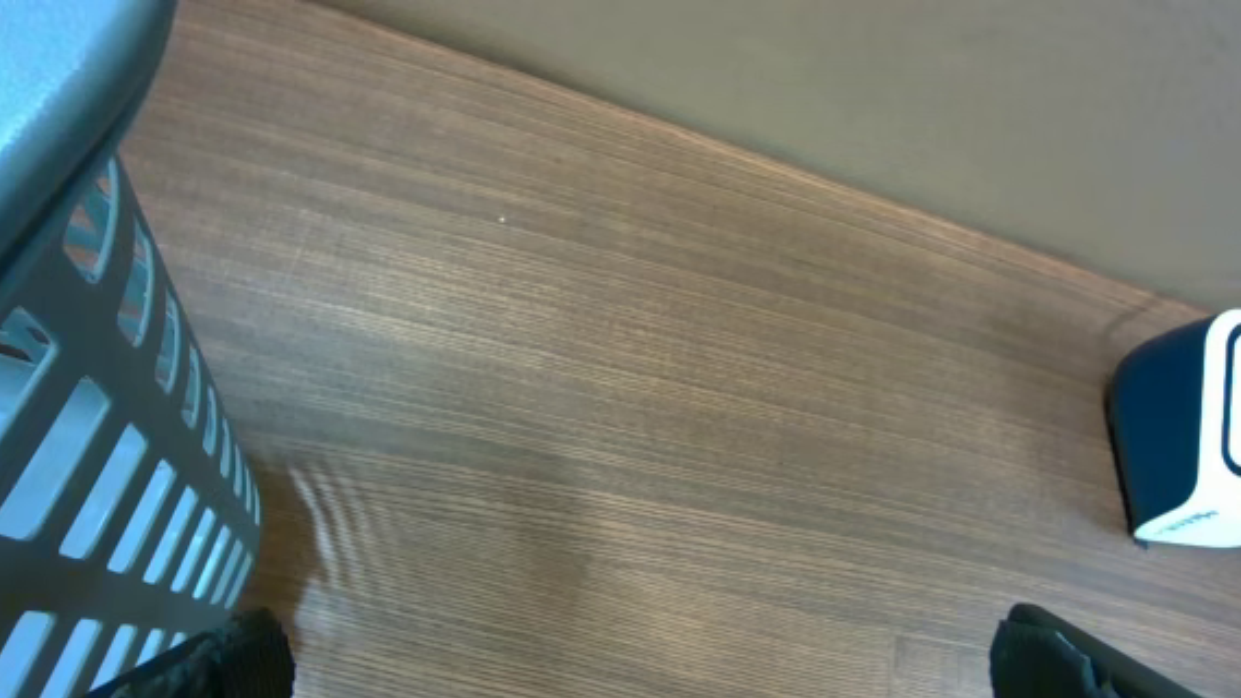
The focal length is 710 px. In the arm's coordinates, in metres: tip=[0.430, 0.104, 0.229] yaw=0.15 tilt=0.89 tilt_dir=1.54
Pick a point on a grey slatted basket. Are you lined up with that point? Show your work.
Grey slatted basket: at (103, 498)
Spot straight below the gripper: (521, 686)
Gap right in the image ≈ -0.099 m
Gap up in the image ≈ 0.030 m
Image right, in the arm's axes = (cos(yaw), sin(yaw)) = (cos(0.15), sin(0.15)) = (0.989, 0.149)
Image up, in the arm's axes = (-sin(yaw), cos(yaw)) = (-0.149, 0.989)
Move = gap right × image right + gap up × image up = -0.099 × (0.989, 0.149) + 0.030 × (-0.149, 0.989) = (-0.102, 0.015) m
New position = tip + move = (0.430, 0.104) + (-0.102, 0.015) = (0.328, 0.119) m
Distance to move = √((-0.102)² + 0.015²) = 0.103 m
Lined up (within 0.02 m)? 0.103 ≥ 0.02, so no
